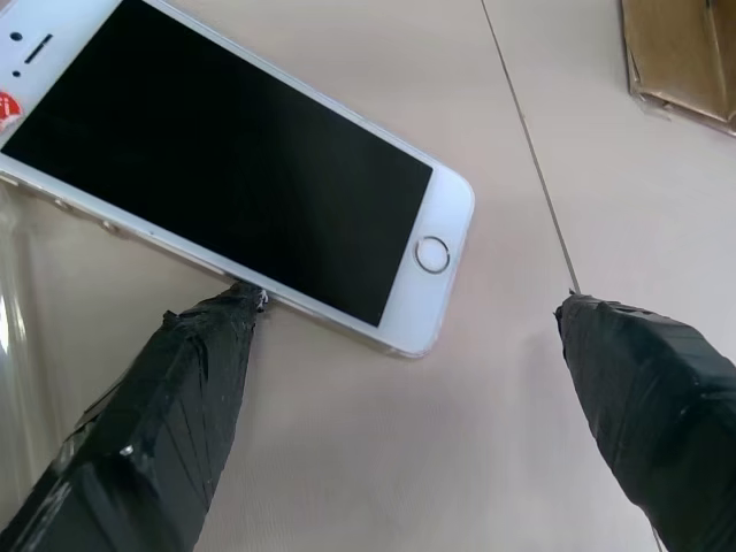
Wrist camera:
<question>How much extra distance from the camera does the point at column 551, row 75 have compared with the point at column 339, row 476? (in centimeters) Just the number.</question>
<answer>7</answer>
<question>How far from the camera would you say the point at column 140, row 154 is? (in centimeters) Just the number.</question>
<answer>10</answer>
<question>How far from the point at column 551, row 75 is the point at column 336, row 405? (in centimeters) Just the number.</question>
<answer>14</answer>
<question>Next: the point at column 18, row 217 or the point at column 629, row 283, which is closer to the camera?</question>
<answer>point at column 18, row 217</answer>
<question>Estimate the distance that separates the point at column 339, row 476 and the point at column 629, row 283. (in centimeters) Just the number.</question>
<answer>11</answer>
